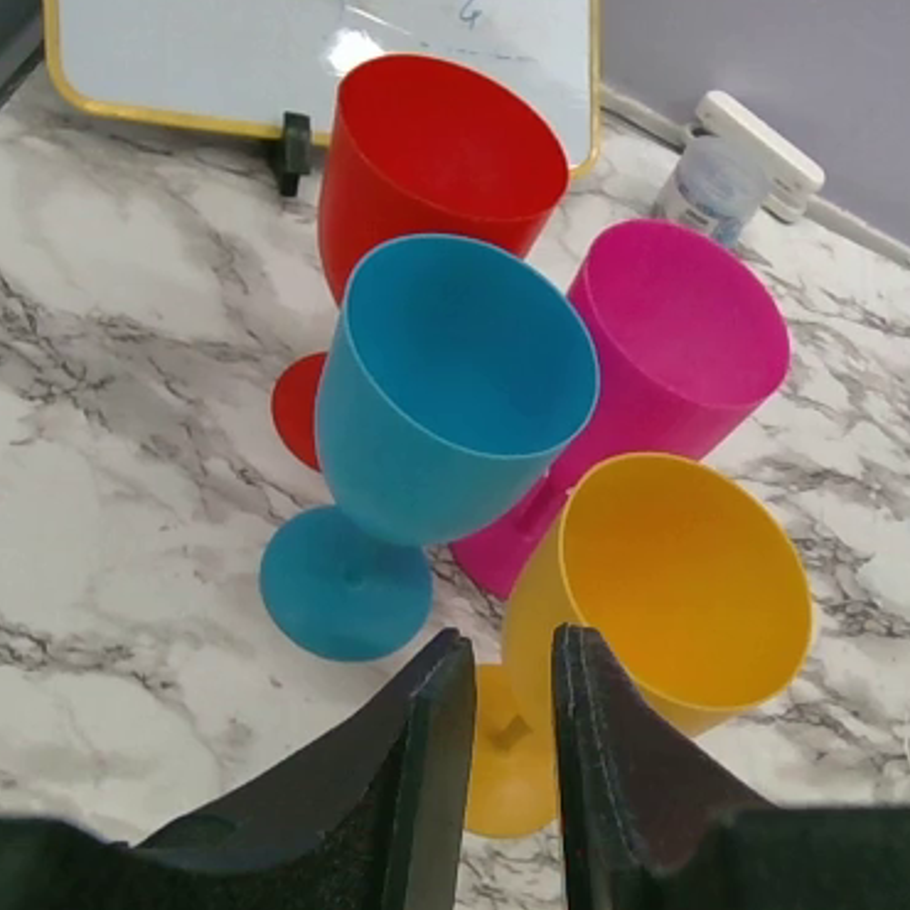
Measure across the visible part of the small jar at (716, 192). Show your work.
Physical size: about 5.6 cm
Opposite edges: (674, 168), (753, 213)
Apparent size = sqrt((753 - 674)^2 + (213 - 168)^2) = 91 px
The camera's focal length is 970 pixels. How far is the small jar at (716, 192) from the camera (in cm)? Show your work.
Distance from the camera = focal length * physical size / apparent size = 970 * 5.6 / 91 = 59.7 cm
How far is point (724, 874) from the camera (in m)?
0.035
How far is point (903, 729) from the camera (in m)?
0.502
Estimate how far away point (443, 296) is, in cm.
32.1
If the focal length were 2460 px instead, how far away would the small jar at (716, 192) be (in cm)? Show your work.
Distance from the camera = focal length * physical size / apparent size = 2460 * 5.6 / 91 = 151.4 cm
